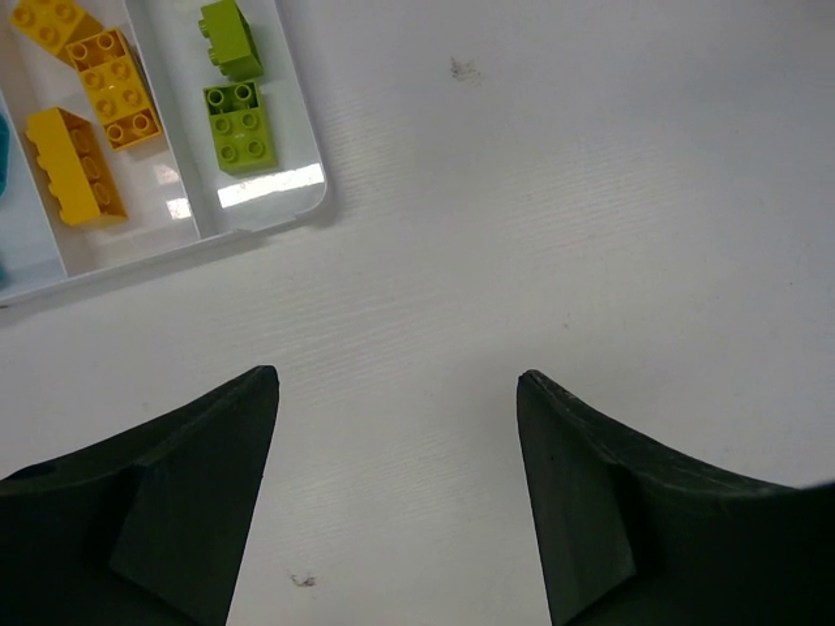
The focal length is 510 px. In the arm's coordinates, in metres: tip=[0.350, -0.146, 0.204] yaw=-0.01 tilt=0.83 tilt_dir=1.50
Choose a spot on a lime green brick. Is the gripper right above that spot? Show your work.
Lime green brick: at (232, 51)
Where the gripper would land: (384, 331)
Error right in the picture ~ -0.086 m
Error up in the picture ~ 0.157 m
Picture right, in the arm's axes = (cos(yaw), sin(yaw)) = (cos(-0.01), sin(-0.01)) = (1.000, -0.010)
Picture up, in the arm's axes = (-sin(yaw), cos(yaw)) = (0.010, 1.000)
Move = error right * picture right + error up * picture up = -0.086 * (1.000, -0.010) + 0.157 * (0.010, 1.000) = (-0.084, 0.158) m
Goal = tip + move = (0.350, -0.146) + (-0.084, 0.158) = (0.266, 0.012) m
Length of the move = sqrt((-0.084)**2 + 0.158**2) = 0.179 m
Lined up (within 0.02 m)? 0.179 >= 0.02, so no
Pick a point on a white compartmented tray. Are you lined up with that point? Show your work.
White compartmented tray: at (184, 205)
Where the gripper would land: (384, 331)
Error right in the picture ~ -0.126 m
Error up in the picture ~ 0.079 m
Picture right, in the arm's axes = (cos(yaw), sin(yaw)) = (cos(-0.01), sin(-0.01)) = (1.000, -0.010)
Picture up, in the arm's axes = (-sin(yaw), cos(yaw)) = (0.010, 1.000)
Move = error right * picture right + error up * picture up = -0.126 * (1.000, -0.010) + 0.079 * (0.010, 1.000) = (-0.125, 0.080) m
Goal = tip + move = (0.350, -0.146) + (-0.125, 0.080) = (0.225, -0.066) m
Length of the move = sqrt((-0.125)**2 + 0.080**2) = 0.148 m
Lined up (within 0.02 m)? 0.148 >= 0.02, so no
